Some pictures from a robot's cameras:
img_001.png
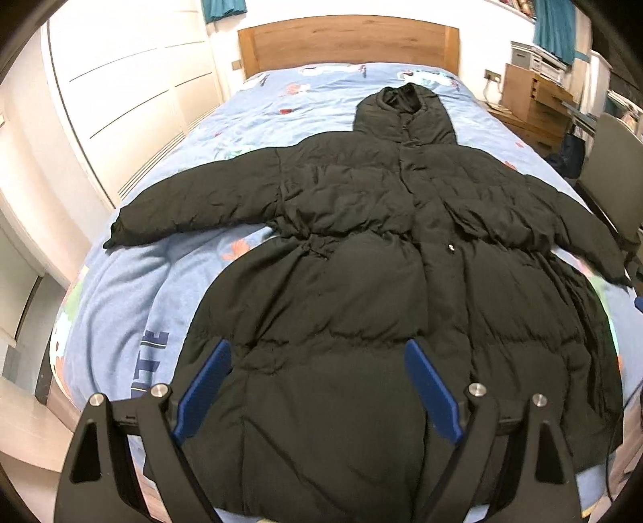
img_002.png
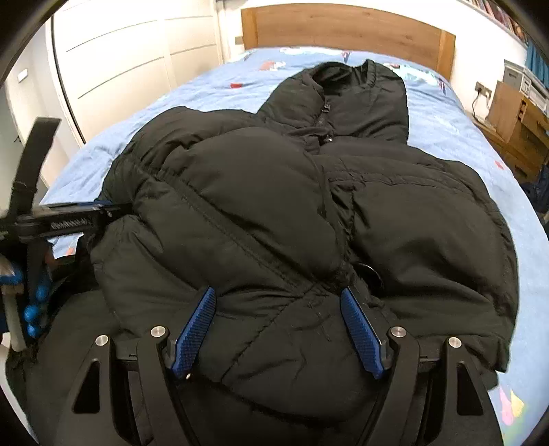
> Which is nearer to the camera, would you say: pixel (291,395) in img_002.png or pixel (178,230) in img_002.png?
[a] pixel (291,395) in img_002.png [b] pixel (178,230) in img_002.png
a
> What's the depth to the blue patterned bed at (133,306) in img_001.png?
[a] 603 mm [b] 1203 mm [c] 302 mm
c
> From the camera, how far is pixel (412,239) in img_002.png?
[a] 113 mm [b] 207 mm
a
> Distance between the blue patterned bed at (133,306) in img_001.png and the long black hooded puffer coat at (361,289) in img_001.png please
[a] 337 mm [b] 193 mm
a
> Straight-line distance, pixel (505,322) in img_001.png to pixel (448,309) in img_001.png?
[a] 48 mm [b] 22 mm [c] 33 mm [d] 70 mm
d
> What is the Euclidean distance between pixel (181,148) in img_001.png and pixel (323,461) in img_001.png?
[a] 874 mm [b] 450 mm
a
